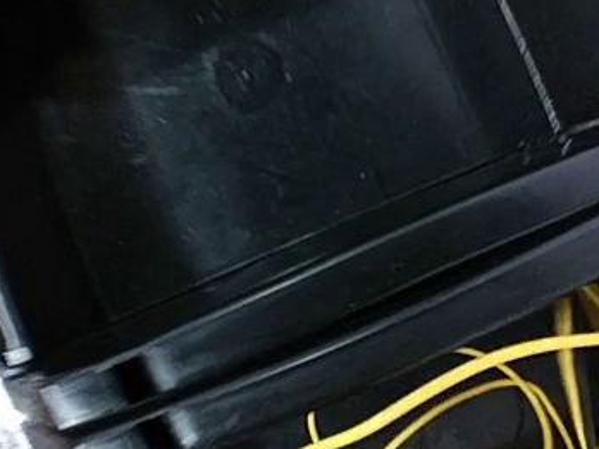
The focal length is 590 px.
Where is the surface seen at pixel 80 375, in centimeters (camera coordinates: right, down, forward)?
(-3.6, 2.4, 8.9)

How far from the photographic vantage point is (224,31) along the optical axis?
0.537 ft

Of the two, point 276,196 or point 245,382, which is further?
point 276,196

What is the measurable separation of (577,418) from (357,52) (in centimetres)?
12.8

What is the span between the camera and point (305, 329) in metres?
0.088

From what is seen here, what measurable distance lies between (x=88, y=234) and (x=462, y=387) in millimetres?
117

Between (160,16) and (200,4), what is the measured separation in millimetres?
12

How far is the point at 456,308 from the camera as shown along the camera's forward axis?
0.282 ft

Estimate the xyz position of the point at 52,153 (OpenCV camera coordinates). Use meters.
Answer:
(-0.073, -0.020, 0.164)

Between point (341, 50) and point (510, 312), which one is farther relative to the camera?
point (341, 50)

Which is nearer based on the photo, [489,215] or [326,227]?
[489,215]

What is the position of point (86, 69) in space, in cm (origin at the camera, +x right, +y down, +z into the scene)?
(-6.4, -4.5, 16.5)

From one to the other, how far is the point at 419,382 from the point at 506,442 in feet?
0.115

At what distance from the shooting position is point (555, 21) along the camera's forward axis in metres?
0.139

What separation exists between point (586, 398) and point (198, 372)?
12.7 cm

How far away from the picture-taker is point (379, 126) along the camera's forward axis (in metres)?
0.162

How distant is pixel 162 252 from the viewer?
0.540 feet

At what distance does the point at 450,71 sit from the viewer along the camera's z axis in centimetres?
16.2

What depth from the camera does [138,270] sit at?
16.5cm

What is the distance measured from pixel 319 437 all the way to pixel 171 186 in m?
0.083

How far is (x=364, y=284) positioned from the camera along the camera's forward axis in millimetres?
88
